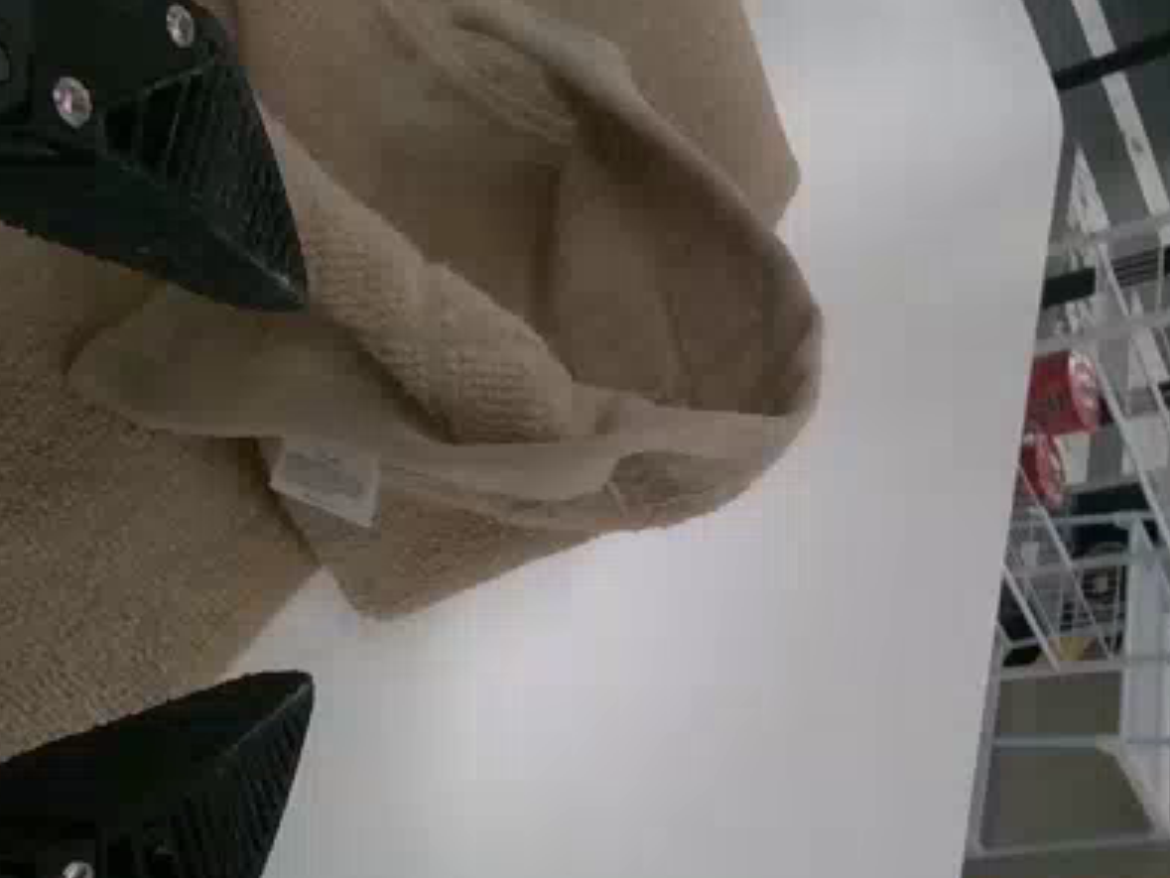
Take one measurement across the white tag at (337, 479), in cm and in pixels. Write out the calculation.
Real span ≈ 2.3 cm
Endpoints: (280, 456), (377, 495)
Span in pixels = √((377 − 280)² + (495 − 456)²) = 105 px
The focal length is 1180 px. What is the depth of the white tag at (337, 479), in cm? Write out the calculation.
Depth = focal length × real span ÷ span in pixels = 1180 × 2.3 ÷ 105 = 25.8 cm
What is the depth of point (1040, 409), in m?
1.772
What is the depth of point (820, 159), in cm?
58.0
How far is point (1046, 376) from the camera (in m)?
1.754
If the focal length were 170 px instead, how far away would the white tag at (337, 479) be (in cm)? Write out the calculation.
Depth = focal length × real span ÷ span in pixels = 170 × 2.3 ÷ 105 = 3.7 cm
